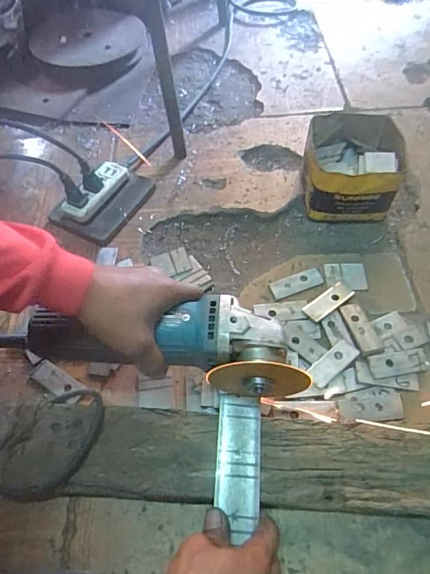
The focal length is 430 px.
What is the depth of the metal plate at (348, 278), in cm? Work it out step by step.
Opposite edges: (323, 277), (366, 277)
Real size: about 5.4 cm
Size in the image = 366 - 323 = 43 px
Distance from the camera = focal length * real size / size in the image = 430 * 5.4 / 43 = 54.0 cm
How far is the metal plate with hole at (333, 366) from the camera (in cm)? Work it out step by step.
Opposite edges: (312, 383), (353, 346)
Real size: about 6.1 cm
Size in the image = sqrt((353 - 312)^2 + (383 - 346)^2) = 55 px
Distance from the camera = focal length * real size / size in the image = 430 * 6.1 / 55 = 47.7 cm
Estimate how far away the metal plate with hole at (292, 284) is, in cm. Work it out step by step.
Opposite edges: (271, 293), (321, 274)
Real size: about 6.8 cm
Size in the image = sqrt((321 - 271)^2 + (293 - 274)^2) = 53 px
Distance from the camera = focal length * real size / size in the image = 430 * 6.8 / 53 = 55.2 cm
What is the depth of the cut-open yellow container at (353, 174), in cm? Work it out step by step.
Opposite edges: (353, 113), (353, 222)
Real size: about 15.3 cm
Size in the image = 222 - 113 = 109 px
Distance from the camera = focal length * real size / size in the image = 430 * 15.3 / 109 = 60.4 cm
